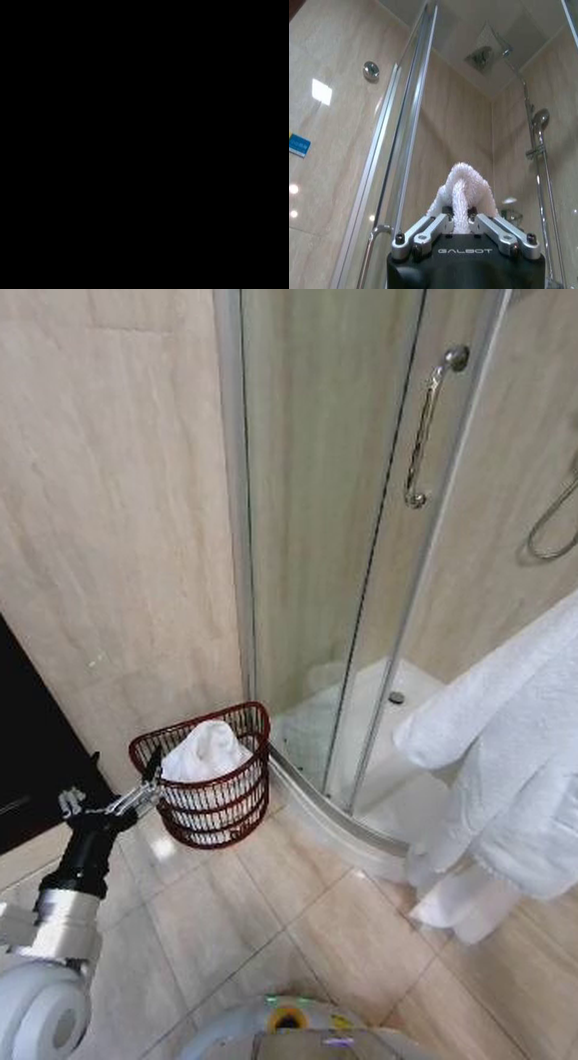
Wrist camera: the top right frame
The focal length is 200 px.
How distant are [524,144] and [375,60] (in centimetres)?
104.2

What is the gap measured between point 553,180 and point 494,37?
2.828 feet

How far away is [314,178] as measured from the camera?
0.843 m

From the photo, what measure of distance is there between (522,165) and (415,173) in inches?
27.38

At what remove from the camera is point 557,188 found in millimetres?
979

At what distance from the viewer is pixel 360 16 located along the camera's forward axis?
4.270 feet

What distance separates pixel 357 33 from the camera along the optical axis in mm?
1238

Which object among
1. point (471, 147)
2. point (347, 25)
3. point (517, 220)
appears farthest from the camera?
point (471, 147)

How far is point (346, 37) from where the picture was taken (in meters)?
1.185

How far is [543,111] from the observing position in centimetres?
119.0

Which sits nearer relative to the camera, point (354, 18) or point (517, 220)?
point (517, 220)

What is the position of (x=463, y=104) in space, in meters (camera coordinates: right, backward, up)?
(0.249, -1.555, 0.239)

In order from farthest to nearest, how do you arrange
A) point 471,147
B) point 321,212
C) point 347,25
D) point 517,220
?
point 471,147
point 347,25
point 517,220
point 321,212

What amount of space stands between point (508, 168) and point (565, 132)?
1.337 ft

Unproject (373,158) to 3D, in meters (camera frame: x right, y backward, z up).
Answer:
(-0.282, -0.963, -0.049)

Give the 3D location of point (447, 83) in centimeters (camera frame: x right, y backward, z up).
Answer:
(11.1, -152.3, 35.5)

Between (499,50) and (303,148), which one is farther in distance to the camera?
(499,50)

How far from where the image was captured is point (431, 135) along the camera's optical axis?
1265mm

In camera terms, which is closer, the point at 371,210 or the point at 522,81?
the point at 371,210

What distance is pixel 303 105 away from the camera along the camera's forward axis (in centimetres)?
92.9

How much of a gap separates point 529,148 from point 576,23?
2.243 ft

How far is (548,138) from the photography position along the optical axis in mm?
1124

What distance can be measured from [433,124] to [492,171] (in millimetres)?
538
